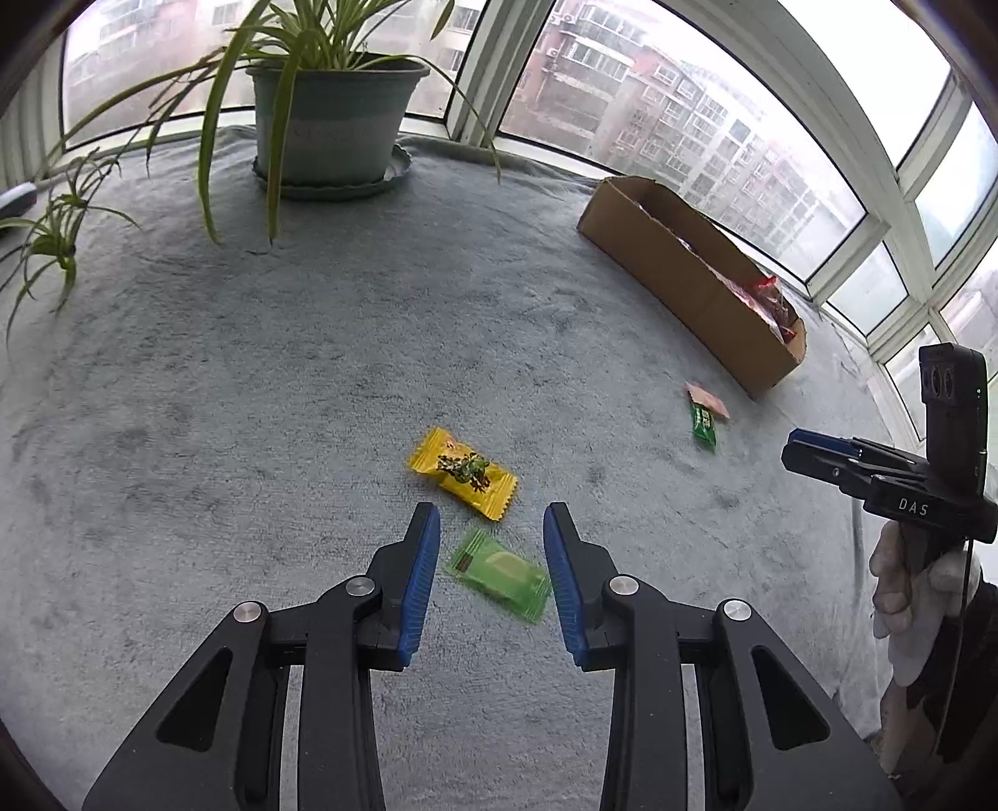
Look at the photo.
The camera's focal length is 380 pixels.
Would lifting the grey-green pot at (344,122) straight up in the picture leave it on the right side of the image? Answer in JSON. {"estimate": "no"}
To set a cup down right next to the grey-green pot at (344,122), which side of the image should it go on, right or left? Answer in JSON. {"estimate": "left"}
